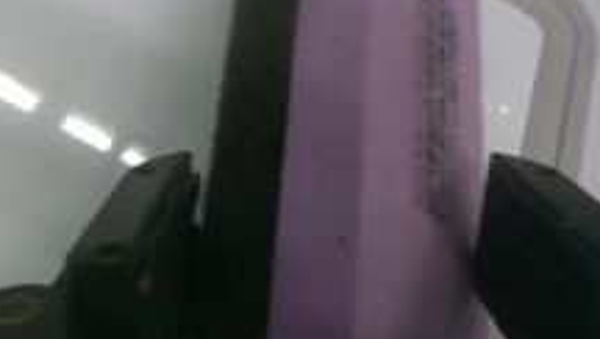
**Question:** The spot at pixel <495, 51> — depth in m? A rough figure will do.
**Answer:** 0.17

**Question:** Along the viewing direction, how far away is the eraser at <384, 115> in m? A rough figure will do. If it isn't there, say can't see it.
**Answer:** 0.08

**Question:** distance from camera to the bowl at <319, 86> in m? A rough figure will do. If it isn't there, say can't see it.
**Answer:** can't see it

